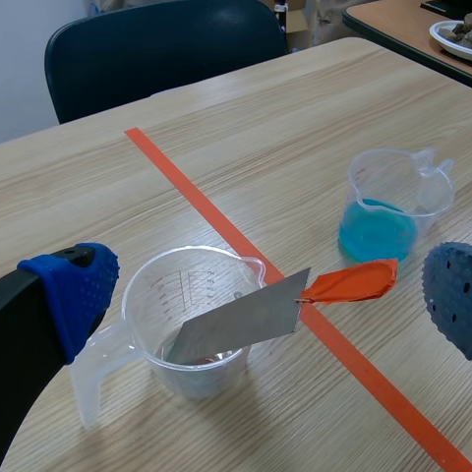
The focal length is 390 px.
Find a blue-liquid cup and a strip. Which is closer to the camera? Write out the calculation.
Blue-liquid cup: pixel (399, 194), depth ≈ 40.7 cm
Strip: pixel (392, 400), depth ≈ 30.3 cm
Compare the depths: 30.3 < 40.7
Closer to the camera: strip
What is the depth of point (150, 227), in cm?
41.5
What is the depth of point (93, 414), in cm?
27.8
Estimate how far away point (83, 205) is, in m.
0.434
